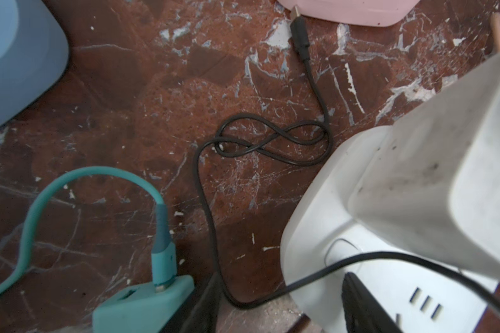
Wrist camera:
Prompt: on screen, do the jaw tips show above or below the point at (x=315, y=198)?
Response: below

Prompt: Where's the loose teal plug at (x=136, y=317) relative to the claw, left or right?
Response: left

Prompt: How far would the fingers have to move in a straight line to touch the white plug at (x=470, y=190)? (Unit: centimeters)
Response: 7.9 cm

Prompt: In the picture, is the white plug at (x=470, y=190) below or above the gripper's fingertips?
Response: above

